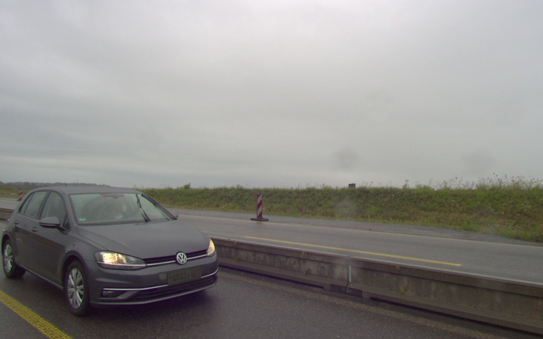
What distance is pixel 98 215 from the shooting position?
635cm

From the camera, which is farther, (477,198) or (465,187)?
(465,187)

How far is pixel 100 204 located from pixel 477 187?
2136cm

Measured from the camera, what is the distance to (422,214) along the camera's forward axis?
19.3m

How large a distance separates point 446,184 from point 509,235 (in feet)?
37.5

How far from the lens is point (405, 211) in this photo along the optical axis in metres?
20.4

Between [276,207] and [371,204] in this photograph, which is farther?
[276,207]

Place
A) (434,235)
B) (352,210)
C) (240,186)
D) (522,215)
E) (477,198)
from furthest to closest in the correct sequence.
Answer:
1. (240,186)
2. (352,210)
3. (477,198)
4. (522,215)
5. (434,235)

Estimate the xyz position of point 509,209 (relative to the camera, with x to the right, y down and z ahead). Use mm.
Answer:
(10950, 1782, 17173)

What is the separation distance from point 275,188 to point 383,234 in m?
21.4

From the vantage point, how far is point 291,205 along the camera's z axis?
83.2ft

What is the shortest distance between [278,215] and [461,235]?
39.6ft

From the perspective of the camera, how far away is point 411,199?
21221 millimetres

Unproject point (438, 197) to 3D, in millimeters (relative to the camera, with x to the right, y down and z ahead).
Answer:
(9107, 1517, 20451)

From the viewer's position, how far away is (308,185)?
99.6 feet

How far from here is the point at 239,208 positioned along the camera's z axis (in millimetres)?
27879

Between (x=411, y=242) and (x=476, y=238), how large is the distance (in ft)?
7.69

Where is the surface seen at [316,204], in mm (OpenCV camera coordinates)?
(2924, 2226, 24452)

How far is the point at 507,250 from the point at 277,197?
19.4 m

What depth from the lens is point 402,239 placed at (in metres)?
10.6

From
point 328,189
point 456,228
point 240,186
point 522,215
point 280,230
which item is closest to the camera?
point 280,230

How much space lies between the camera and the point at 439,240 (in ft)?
34.0

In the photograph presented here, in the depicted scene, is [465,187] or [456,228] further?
[465,187]
